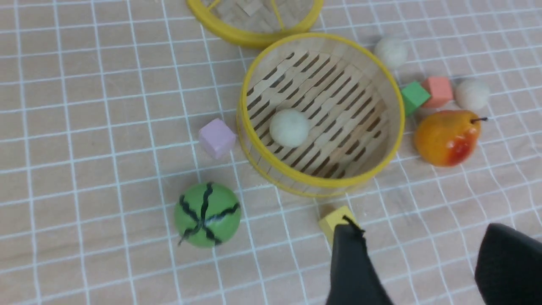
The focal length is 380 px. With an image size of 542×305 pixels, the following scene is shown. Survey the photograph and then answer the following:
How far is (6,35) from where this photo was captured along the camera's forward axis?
49.8 cm

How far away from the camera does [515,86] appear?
2.180 ft

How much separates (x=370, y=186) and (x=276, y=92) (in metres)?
0.187

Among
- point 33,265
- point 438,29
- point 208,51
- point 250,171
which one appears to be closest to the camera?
point 33,265

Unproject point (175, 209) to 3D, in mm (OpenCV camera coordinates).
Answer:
(-105, 57, 414)

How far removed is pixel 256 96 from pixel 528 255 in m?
0.428

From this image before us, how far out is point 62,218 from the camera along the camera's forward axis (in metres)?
0.443

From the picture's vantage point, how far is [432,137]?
0.515 metres

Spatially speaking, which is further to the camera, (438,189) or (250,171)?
(438,189)

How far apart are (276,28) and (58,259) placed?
412mm

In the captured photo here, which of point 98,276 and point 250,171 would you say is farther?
point 250,171

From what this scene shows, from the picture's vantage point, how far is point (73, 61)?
506 mm

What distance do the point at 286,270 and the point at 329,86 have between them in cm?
25.9

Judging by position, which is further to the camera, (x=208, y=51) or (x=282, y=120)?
(x=208, y=51)

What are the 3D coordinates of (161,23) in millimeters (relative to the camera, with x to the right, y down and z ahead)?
(-160, -192, 552)

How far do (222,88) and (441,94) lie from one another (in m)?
0.321

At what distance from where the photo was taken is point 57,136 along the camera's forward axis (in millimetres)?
472

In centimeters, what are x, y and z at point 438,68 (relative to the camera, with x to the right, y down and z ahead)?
(27.6, -14.8, 64.1)

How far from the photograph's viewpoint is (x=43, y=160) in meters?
0.459

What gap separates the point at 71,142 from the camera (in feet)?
1.551

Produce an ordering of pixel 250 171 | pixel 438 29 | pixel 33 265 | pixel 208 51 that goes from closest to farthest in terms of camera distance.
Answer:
pixel 33 265 → pixel 250 171 → pixel 208 51 → pixel 438 29

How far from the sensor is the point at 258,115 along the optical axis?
510 mm
